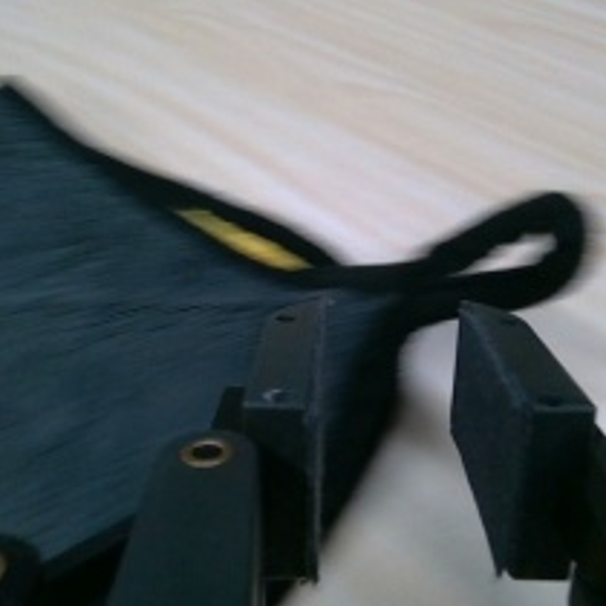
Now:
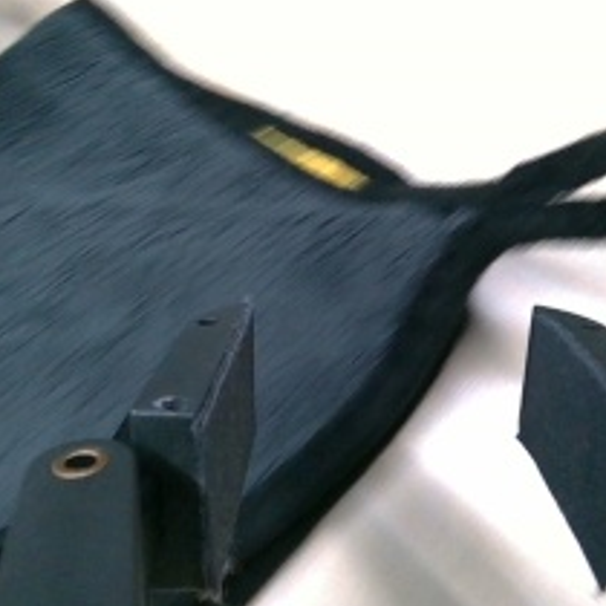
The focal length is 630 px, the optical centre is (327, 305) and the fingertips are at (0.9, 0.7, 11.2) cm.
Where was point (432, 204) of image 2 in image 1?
[361, 283]
